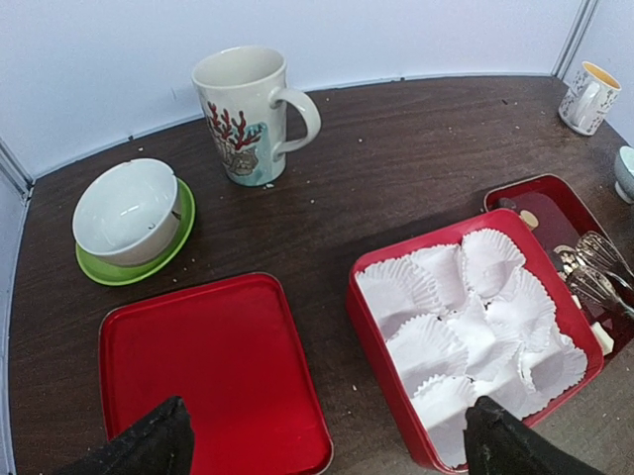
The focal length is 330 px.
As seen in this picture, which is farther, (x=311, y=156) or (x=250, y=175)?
(x=311, y=156)

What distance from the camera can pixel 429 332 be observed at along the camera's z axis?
27.0cm

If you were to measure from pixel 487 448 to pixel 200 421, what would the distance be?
9.35 inches

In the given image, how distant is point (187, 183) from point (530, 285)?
15.67 inches

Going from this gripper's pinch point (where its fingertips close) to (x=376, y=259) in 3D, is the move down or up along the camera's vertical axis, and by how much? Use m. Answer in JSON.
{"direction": "up", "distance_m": 0.043}

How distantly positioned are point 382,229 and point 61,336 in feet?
1.20

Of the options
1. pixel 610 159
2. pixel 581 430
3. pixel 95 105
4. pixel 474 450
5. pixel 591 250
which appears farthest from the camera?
pixel 610 159

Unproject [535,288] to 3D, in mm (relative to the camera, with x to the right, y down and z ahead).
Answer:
(204, 40, 279)

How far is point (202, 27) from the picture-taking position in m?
0.36

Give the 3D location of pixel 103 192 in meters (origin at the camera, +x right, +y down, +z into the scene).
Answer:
(-0.235, -0.058, 0.296)

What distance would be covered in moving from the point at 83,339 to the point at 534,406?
0.42 meters

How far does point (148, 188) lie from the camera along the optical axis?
1.047ft

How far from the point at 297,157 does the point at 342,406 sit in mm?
290

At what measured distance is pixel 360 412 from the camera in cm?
25.0

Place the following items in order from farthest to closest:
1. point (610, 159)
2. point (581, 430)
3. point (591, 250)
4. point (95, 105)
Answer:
point (610, 159)
point (95, 105)
point (591, 250)
point (581, 430)

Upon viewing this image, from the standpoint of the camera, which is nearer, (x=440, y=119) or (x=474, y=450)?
(x=474, y=450)

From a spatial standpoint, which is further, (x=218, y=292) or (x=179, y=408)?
(x=218, y=292)

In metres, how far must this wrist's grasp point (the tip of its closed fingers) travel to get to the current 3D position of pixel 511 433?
0.05

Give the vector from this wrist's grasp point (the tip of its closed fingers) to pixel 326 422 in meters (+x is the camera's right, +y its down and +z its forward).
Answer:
(0.000, 0.088, 0.152)

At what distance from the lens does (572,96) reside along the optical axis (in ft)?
1.48

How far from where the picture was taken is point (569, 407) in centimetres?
24.1

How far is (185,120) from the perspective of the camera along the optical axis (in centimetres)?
46.3

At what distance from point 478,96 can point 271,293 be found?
1.621 feet

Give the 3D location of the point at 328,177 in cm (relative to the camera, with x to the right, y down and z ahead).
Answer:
(0.3, -8.2, 38.6)

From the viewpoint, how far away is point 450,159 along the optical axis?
1.348 feet

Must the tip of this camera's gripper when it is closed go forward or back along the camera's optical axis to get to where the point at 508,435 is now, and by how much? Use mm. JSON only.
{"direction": "back", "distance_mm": 26}

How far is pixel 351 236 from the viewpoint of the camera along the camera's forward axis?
13.48 inches
